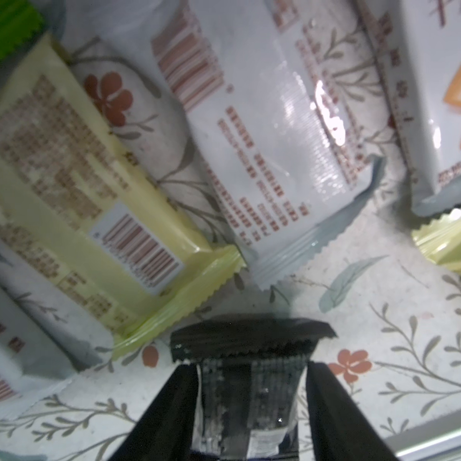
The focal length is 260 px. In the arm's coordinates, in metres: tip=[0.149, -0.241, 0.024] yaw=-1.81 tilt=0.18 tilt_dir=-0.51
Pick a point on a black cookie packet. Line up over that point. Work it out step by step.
Black cookie packet: at (251, 398)
Where the gripper would land: (248, 376)
Gap right in the image ~ 0.000 m
Gap up in the image ~ -0.001 m
Image right, in the arm's axes = (cos(yaw), sin(yaw)) = (cos(-1.81), sin(-1.81)) = (-0.237, -0.972)
Image up, in the arm's axes = (-sin(yaw), cos(yaw)) = (0.972, -0.237)
Move = gap right * image right + gap up * image up = 0.000 * (-0.237, -0.972) + (-0.001) * (0.972, -0.237) = (-0.001, 0.000) m
Target = tip + move = (0.149, -0.241) + (-0.001, 0.000) = (0.148, -0.241) m
Distance to move = sqrt((-0.001)**2 + 0.000**2) = 0.001 m
Already lined up (within 0.02 m)? 0.001 < 0.02, so yes
